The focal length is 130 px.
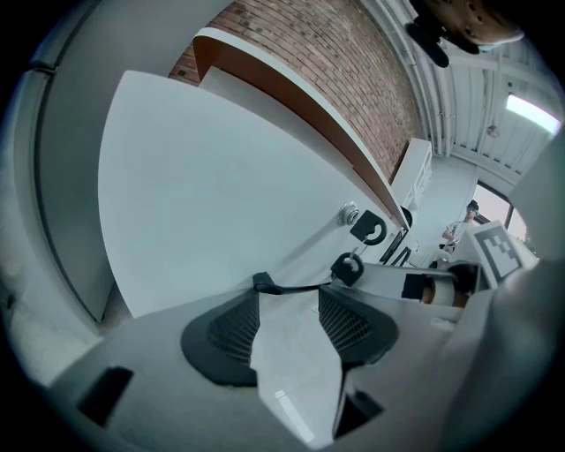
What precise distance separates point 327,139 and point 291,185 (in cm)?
11.0

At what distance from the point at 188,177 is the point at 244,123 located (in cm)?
10.0

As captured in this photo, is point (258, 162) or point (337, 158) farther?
point (337, 158)

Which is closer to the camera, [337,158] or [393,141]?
[337,158]

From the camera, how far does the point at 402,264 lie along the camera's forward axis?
3.024ft

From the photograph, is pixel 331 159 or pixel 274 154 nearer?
pixel 274 154

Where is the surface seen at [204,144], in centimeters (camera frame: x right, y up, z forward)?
(-10.2, 9.7, 13.6)

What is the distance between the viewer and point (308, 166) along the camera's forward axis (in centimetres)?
22.2

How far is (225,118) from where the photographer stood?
0.438 feet

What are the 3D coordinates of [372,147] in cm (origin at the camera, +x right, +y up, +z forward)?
(78.3, 68.4, 100.6)

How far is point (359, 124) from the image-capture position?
0.827 metres

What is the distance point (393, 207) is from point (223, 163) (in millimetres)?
561

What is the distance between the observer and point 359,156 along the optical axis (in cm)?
21.5

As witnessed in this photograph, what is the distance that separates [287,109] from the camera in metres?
0.160

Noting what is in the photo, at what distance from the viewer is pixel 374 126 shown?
35.23 inches

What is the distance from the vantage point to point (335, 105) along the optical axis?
26.60 inches

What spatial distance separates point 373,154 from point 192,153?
56.06 inches
